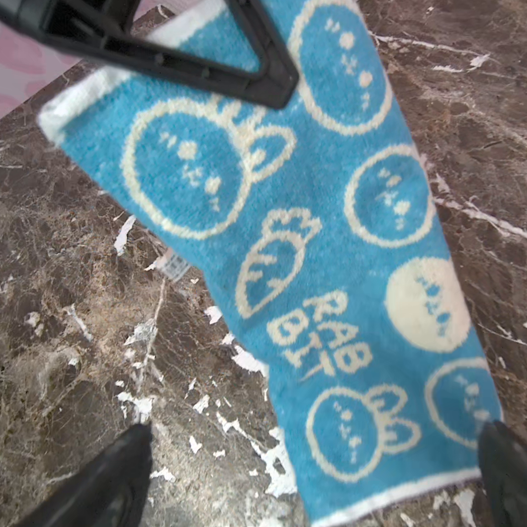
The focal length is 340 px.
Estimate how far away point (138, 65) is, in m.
0.107
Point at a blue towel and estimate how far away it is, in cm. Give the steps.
Pixel: (288, 199)
Endpoints: (225, 98), (475, 476)
Apparent size = sqrt((475 - 225)**2 + (476 - 98)**2) = 453 px
Actual size ~ 18.2 cm
Depth = focal length * actual size / apparent size = 340 * 18.2 / 453 = 13.7 cm
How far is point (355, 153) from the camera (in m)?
0.143
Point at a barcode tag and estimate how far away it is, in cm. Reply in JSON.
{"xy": [172, 265], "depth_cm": 29.1}
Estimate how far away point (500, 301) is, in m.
0.241
